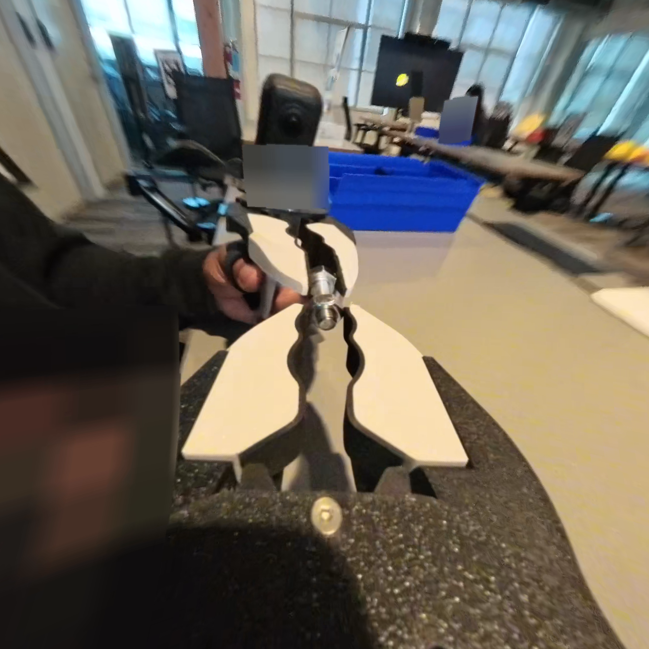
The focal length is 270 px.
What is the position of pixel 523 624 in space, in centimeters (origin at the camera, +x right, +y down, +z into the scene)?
(2.8, 4.1, 3.8)

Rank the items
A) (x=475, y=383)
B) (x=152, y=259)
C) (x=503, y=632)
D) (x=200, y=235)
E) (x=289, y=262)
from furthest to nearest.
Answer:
(x=200, y=235) > (x=152, y=259) > (x=475, y=383) > (x=289, y=262) > (x=503, y=632)

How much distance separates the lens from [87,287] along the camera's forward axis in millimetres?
282

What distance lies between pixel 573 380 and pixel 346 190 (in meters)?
0.41

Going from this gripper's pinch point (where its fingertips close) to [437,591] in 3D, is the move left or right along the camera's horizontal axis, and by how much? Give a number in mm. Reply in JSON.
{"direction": "right", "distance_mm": 17}

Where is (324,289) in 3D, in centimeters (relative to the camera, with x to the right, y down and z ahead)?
(0.0, -1.8, 14.0)

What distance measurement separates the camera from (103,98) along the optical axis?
9.738 ft

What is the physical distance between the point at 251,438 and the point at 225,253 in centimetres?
18.1

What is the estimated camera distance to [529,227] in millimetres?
653

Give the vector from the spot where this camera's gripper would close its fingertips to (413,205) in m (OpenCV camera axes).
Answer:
(0.170, -0.216, 0.376)

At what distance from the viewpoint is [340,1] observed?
481.0cm

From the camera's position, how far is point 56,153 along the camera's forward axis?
87.32 inches

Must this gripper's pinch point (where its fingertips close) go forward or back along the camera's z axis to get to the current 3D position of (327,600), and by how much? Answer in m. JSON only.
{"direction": "back", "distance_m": 0.104}

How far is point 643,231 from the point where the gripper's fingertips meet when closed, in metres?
4.92

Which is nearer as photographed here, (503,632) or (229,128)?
(503,632)

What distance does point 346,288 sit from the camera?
5.81 inches

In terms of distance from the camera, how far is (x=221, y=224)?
49.5 cm

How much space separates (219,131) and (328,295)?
2.65 meters

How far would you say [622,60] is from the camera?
4.66 meters

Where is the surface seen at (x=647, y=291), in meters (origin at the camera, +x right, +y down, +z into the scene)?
(0.518, -0.052, 0.437)

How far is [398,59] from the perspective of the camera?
14.710 ft

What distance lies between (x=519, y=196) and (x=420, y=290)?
2.65 metres

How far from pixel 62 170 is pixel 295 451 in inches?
131.30

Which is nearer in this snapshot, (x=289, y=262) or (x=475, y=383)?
(x=289, y=262)

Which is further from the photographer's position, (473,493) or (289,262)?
(289,262)

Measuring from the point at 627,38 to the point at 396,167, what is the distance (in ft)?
25.21

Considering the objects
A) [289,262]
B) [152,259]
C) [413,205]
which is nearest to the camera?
[289,262]
